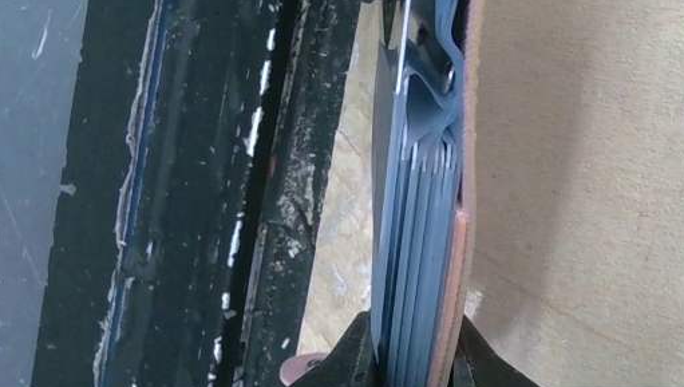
Measured from the camera, the closer of the point at 159,4 and the point at 335,16 is the point at 335,16.
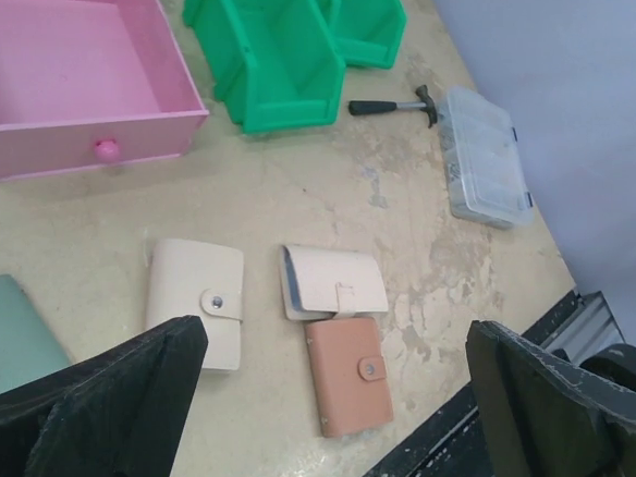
Measured from the camera, the closer of the point at 154,280 and the point at 213,62 is the point at 154,280.
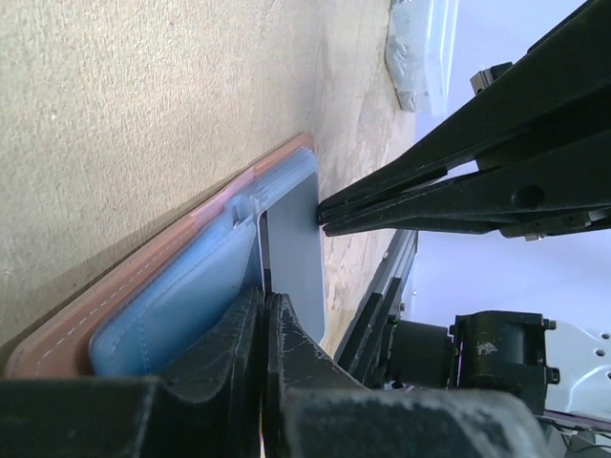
Measured from the camera, the closer of the point at 596,435 and the point at 361,52 is the point at 361,52.
